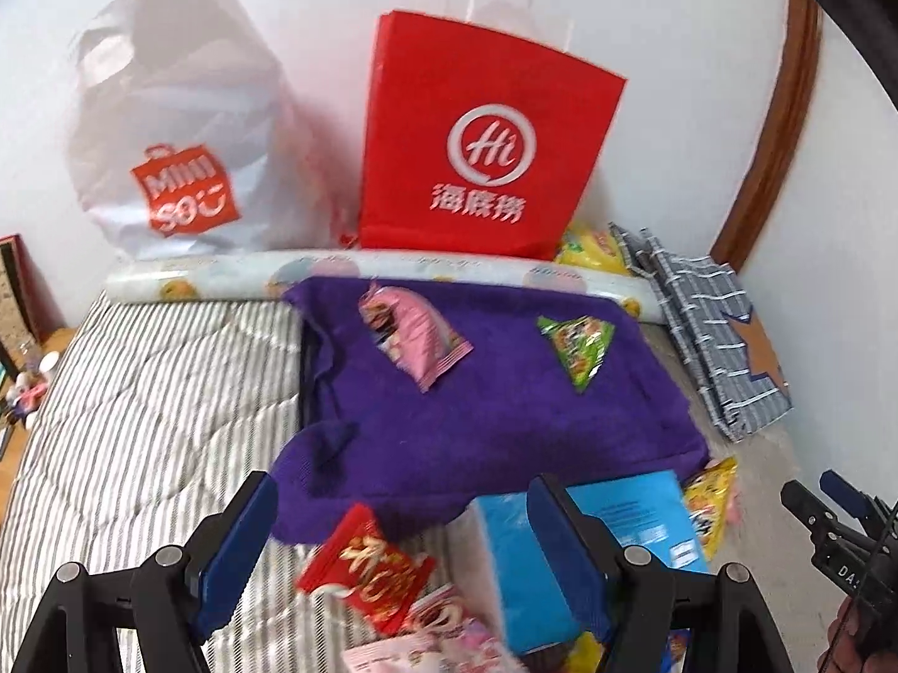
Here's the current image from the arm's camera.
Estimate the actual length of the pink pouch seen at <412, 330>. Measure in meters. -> 0.086 m
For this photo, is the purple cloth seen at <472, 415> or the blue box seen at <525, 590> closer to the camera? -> the blue box
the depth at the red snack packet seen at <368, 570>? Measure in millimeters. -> 172 mm
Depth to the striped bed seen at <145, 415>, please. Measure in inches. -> 9.7 in
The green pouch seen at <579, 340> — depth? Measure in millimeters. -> 315 mm
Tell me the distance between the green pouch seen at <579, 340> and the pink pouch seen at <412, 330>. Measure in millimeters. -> 153 mm
